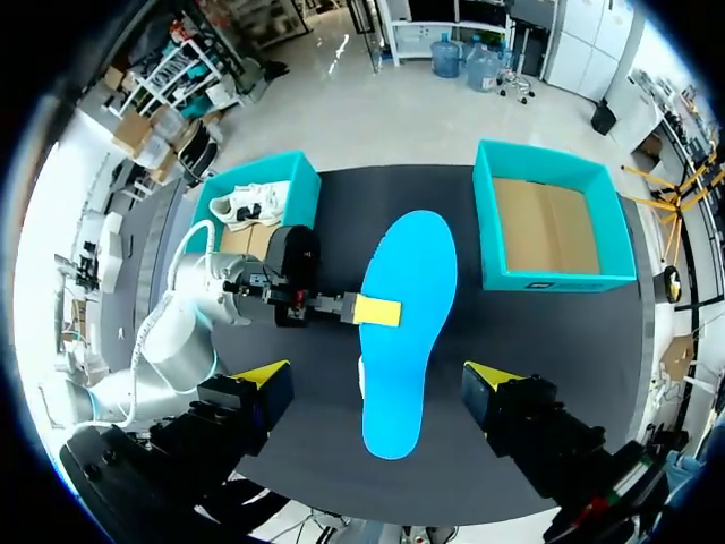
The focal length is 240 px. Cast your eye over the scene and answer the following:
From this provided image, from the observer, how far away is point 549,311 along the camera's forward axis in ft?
1.444

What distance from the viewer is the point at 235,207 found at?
543 millimetres

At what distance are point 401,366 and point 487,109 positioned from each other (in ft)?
7.064

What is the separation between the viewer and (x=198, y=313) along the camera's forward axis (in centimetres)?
24.4

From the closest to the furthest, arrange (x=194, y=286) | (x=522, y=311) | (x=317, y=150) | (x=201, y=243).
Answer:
(x=194, y=286), (x=522, y=311), (x=201, y=243), (x=317, y=150)

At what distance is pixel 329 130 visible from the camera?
166.7cm

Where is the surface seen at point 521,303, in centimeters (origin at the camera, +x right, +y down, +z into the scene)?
(31.8, 5.3, 45.9)

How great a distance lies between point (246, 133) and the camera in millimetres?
1927

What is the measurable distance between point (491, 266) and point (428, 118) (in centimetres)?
166.9

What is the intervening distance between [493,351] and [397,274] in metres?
0.360

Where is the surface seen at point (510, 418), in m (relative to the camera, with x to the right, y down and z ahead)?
(0.044, 0.047, 0.061)

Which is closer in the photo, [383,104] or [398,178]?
[398,178]

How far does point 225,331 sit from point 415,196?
0.649 m

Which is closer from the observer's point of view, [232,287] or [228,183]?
[232,287]

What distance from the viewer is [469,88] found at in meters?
1.541

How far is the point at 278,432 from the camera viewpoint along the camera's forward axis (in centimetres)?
50.1

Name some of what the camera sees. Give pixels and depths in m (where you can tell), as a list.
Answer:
- blue insole [409, 330]: 0.210 m
- empty teal shoebox [500, 228]

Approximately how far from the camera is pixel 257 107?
6.667ft
